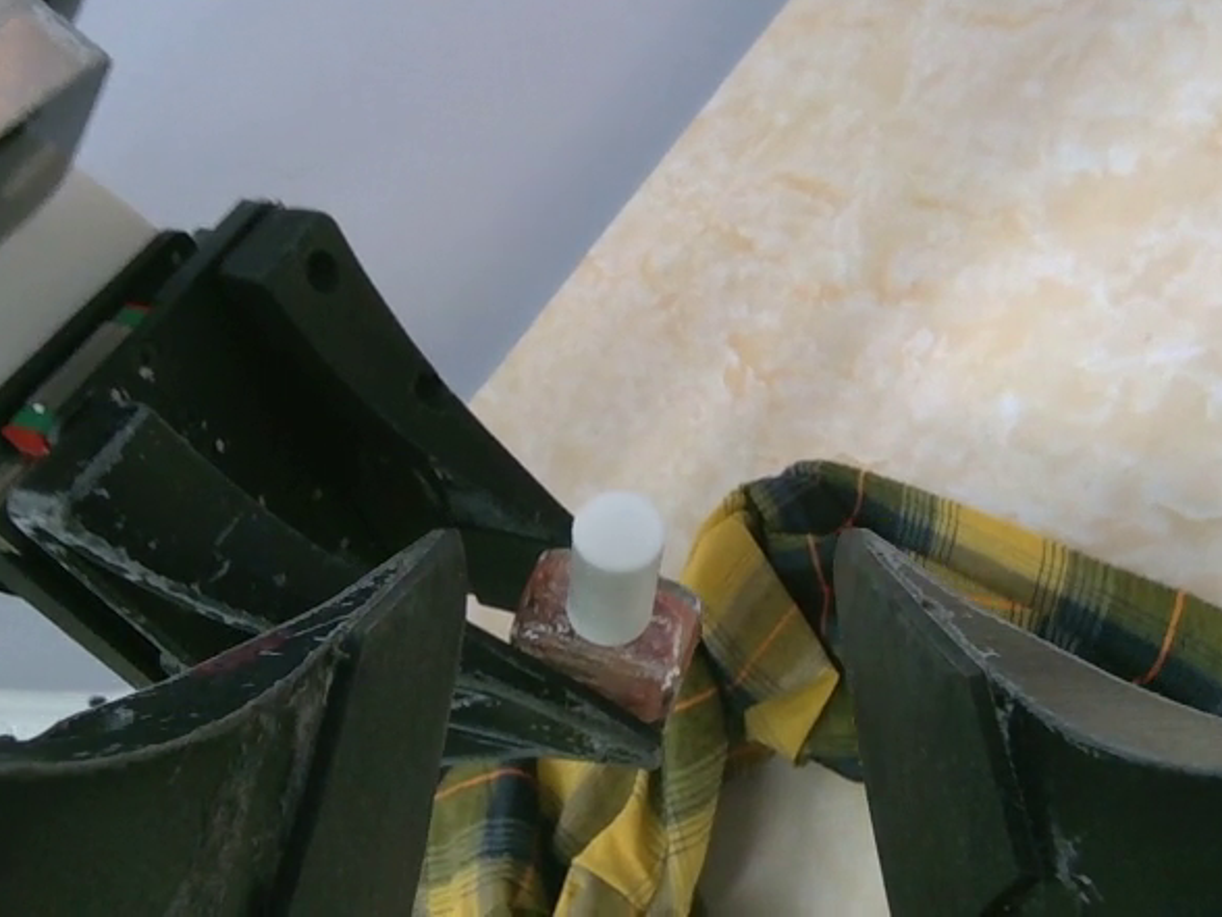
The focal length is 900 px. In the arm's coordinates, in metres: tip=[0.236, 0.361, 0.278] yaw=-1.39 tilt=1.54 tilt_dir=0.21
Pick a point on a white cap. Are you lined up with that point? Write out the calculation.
White cap: at (618, 522)
Going straight down, the gripper lands at: (651, 548)
Error right in the picture ≈ -0.002 m
Error up in the picture ≈ 0.002 m
Picture right, in the arm's axes = (cos(yaw), sin(yaw)) = (cos(-1.39), sin(-1.39)) = (0.180, -0.984)
Picture up, in the arm's axes = (-sin(yaw), cos(yaw)) = (0.984, 0.180)
Move = error right × picture right + error up × picture up = -0.002 × (0.180, -0.984) + 0.002 × (0.984, 0.180) = (0.002, 0.002) m
New position = tip + move = (0.236, 0.361) + (0.002, 0.002) = (0.238, 0.363) m
Length of the move = √(0.002² + 0.002²) = 0.003 m
Lined up (within 0.02 m)? 0.003 < 0.02, so yes
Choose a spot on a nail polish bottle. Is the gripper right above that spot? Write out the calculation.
Nail polish bottle: at (605, 624)
Going straight down, the gripper lands at: (651, 548)
Error right in the picture ≈ -0.019 m
Error up in the picture ≈ -0.004 m
Picture right, in the arm's axes = (cos(yaw), sin(yaw)) = (cos(-1.39), sin(-1.39)) = (0.180, -0.984)
Picture up, in the arm's axes = (-sin(yaw), cos(yaw)) = (0.984, 0.180)
Move = error right × picture right + error up × picture up = -0.019 × (0.180, -0.984) + (-0.004) × (0.984, 0.180) = (-0.007, 0.018) m
New position = tip + move = (0.236, 0.361) + (-0.007, 0.018) = (0.229, 0.379) m
Length of the move = √((-0.007)² + 0.018²) = 0.019 m
Lined up (within 0.02 m)? 0.019 < 0.02, so yes
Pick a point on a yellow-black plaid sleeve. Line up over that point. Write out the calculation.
Yellow-black plaid sleeve: at (518, 822)
Going straight down, the gripper lands at: (651, 548)
Error right in the picture ≈ -0.191 m
Error up in the picture ≈ 0.019 m (as if seen from straight overhead; perspective puts the point's pixel below the landing spot)
Picture right, in the arm's axes = (cos(yaw), sin(yaw)) = (cos(-1.39), sin(-1.39)) = (0.180, -0.984)
Picture up, in the arm's axes = (-sin(yaw), cos(yaw)) = (0.984, 0.180)
Move = error right × picture right + error up × picture up = -0.191 × (0.180, -0.984) + 0.019 × (0.984, 0.180) = (-0.016, 0.191) m
New position = tip + move = (0.236, 0.361) + (-0.016, 0.191) = (0.220, 0.552) m
Length of the move = √((-0.016)² + 0.191²) = 0.192 m
Already lined up (within 0.02 m)? 0.192 ≥ 0.02, so no
